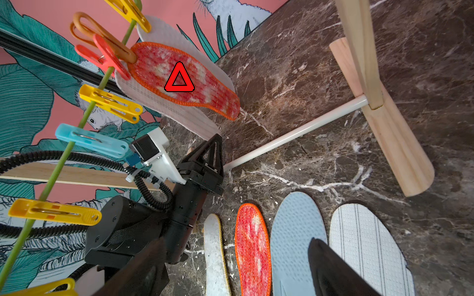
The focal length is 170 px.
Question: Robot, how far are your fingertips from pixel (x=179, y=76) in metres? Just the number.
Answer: 0.234

